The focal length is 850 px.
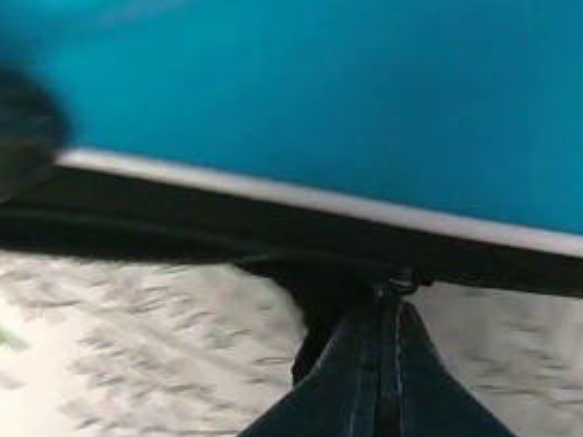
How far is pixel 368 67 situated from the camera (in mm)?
120

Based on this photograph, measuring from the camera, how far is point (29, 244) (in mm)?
162

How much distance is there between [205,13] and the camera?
0.12 m

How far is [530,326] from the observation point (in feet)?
0.47

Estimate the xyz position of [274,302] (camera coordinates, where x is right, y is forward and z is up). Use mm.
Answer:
(-3, 157, -15)

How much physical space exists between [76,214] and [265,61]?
48 millimetres

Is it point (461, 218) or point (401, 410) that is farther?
point (461, 218)

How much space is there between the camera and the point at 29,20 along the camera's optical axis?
0.435 ft

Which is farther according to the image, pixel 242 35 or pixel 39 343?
pixel 39 343

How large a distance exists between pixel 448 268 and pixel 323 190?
0.078ft

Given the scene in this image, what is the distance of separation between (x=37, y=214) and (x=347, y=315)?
58 millimetres

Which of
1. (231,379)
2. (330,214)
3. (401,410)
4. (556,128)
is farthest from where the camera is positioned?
(231,379)

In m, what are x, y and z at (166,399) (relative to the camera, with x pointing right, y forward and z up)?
(-0.025, 0.177, -0.037)

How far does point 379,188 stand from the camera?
130 mm

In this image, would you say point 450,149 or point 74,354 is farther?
point 74,354

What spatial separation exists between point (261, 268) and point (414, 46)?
53mm

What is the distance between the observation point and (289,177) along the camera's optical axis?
135 millimetres

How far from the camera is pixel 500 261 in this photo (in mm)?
131

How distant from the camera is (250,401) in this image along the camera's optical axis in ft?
0.56

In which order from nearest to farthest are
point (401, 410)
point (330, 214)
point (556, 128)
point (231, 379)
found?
point (401, 410)
point (556, 128)
point (330, 214)
point (231, 379)

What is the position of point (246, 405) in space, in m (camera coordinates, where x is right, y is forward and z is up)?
(-0.009, 0.171, -0.037)

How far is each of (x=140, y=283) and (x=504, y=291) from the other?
0.07 meters
